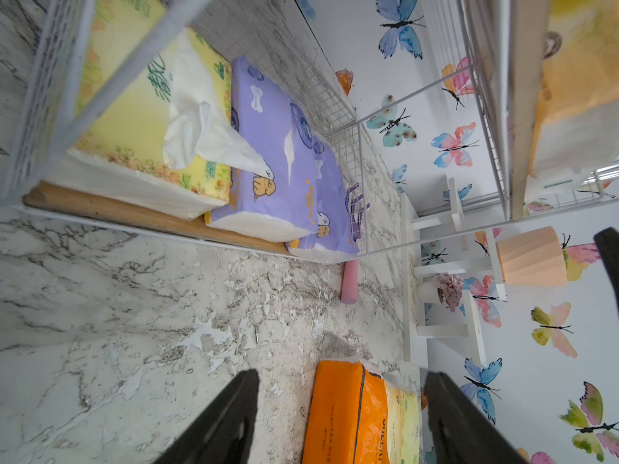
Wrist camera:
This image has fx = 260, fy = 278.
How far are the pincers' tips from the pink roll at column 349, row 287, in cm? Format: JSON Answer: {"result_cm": 32.5}
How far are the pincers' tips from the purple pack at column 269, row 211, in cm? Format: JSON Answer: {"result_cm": 15.1}
